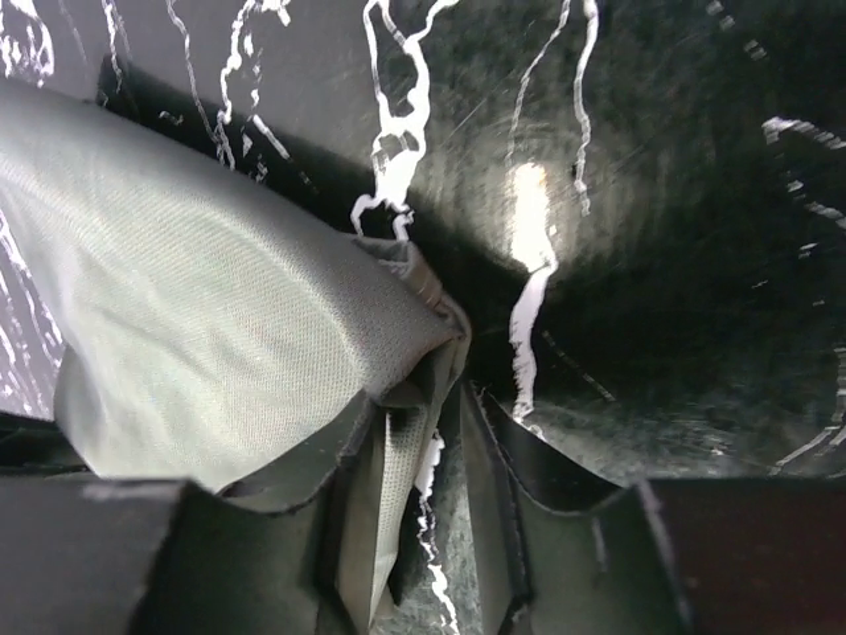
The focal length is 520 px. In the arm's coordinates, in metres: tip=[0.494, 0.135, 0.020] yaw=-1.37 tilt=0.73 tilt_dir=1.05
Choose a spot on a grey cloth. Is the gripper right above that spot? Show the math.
Grey cloth: pixel (225, 320)
Spot straight below the gripper: (422, 390)
Offset right in the picture ~ -0.065 m
Offset up in the picture ~ 0.013 m
Picture right, in the arm's axes = (cos(yaw), sin(yaw)) = (cos(-1.37), sin(-1.37)) = (0.199, -0.980)
Picture up, in the arm's axes = (-sin(yaw), cos(yaw)) = (0.980, 0.199)
Move = offset right * picture right + offset up * picture up = -0.065 * (0.199, -0.980) + 0.013 * (0.980, 0.199) = (0.000, 0.066) m
Target = tip + move = (0.494, 0.135) + (0.000, 0.066) = (0.494, 0.201) m
Length of the move = sqrt(0.000**2 + 0.066**2) = 0.066 m
Lined up (within 0.02 m)? 0.066 >= 0.02, so no
